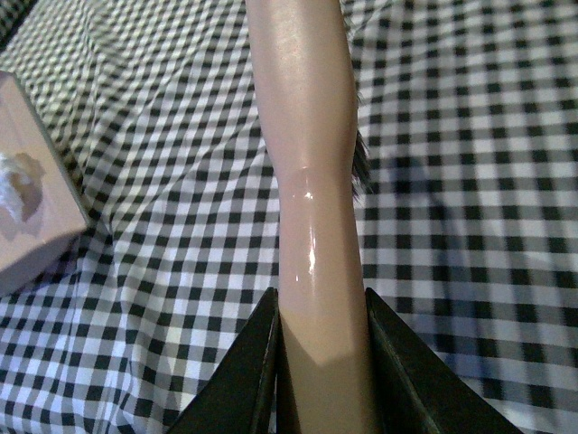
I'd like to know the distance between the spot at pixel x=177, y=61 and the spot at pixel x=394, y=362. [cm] 40.8
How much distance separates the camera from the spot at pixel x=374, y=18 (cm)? 30.8
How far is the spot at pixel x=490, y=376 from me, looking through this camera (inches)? 7.2
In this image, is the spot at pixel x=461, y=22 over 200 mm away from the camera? Yes.
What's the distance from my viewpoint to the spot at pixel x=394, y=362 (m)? 0.073
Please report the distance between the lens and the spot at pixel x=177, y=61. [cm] 39.5
